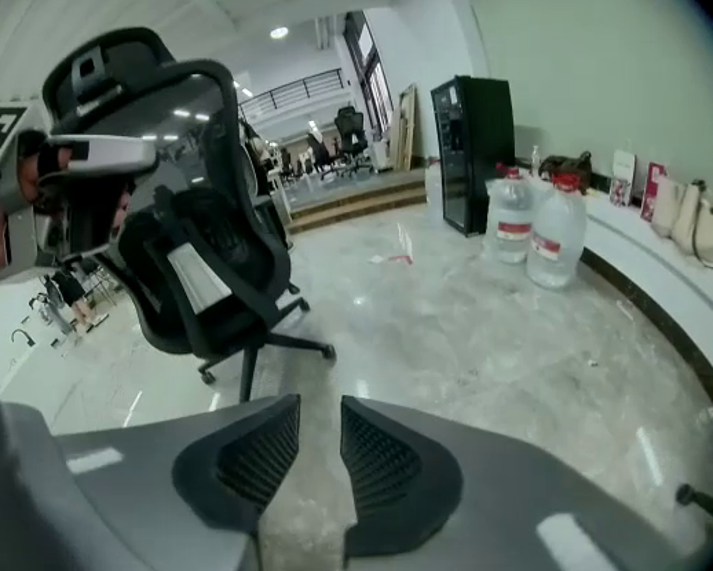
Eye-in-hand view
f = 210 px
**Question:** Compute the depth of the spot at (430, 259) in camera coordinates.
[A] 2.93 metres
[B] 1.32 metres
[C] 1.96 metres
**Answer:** [B] 1.32 metres

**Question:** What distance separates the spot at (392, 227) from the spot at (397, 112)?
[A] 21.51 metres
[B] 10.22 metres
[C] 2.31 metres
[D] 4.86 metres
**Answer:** [C] 2.31 metres

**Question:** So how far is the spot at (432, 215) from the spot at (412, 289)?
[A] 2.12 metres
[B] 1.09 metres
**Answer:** [B] 1.09 metres

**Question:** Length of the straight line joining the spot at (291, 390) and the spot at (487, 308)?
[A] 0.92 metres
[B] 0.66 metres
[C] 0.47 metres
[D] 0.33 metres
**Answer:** [A] 0.92 metres

